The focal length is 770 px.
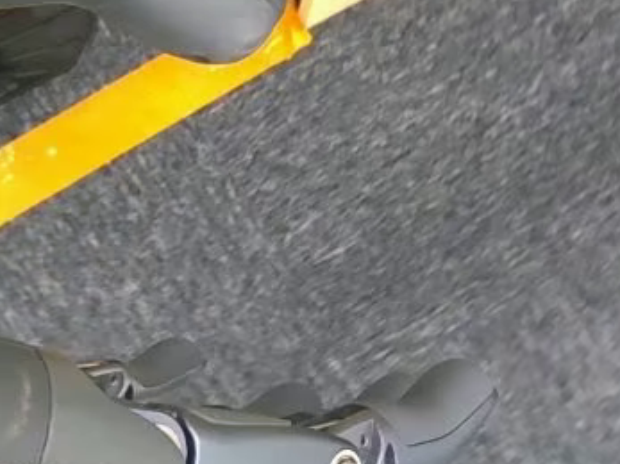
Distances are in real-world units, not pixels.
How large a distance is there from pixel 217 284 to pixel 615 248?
14.90 inches

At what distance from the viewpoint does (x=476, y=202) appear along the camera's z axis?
729mm

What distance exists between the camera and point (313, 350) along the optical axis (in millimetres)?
725

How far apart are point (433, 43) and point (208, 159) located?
236 millimetres

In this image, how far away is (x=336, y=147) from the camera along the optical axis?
2.351 feet

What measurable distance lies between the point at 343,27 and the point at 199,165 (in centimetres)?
18.6

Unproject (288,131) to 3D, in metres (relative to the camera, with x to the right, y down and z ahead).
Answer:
(-0.020, -0.094, 0.713)

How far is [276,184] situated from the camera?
71.4 cm

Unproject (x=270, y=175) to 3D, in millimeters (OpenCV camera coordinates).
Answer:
(-37, -53, 714)

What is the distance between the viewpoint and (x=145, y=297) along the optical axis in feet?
2.334

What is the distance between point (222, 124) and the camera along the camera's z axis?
0.708m

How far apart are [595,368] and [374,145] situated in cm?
30.0

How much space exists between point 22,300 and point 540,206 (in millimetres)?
491

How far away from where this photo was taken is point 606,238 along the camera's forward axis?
0.740 m

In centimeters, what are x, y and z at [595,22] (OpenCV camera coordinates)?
(27.0, -19.9, 72.8)

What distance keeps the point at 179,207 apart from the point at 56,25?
0.649ft

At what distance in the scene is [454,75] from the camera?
28.38 inches

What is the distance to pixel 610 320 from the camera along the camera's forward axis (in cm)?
74.5
